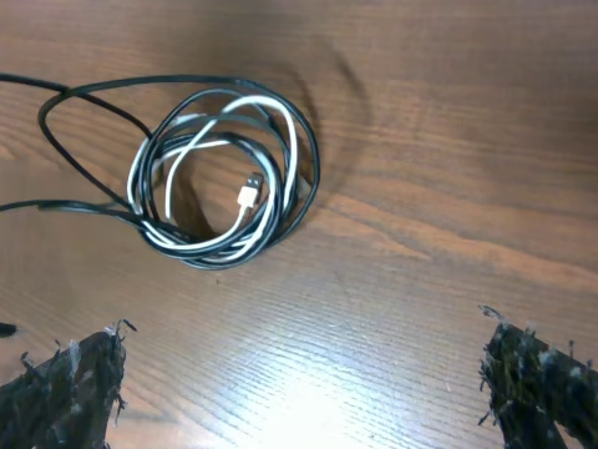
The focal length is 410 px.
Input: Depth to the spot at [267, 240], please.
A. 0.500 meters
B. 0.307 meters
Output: B.
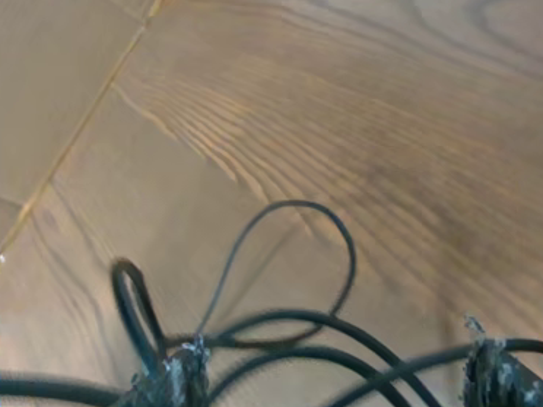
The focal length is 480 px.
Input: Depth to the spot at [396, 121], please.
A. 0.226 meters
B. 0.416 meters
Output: B.
